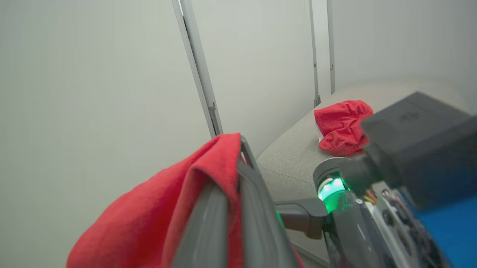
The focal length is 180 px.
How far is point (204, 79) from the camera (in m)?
0.73
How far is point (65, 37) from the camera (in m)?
0.41
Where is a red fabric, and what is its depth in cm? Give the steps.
Pixel: (338, 118)
Edge pixels: (342, 101), (350, 154)
Apparent size = √((350 - 342)² + (154 - 101)²) = 54 px
True size ≈ 14.0 cm
Distance from the camera = focal length × true size / apparent size = 180 × 14.0 / 54 = 46.7 cm
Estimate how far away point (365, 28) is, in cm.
115.4
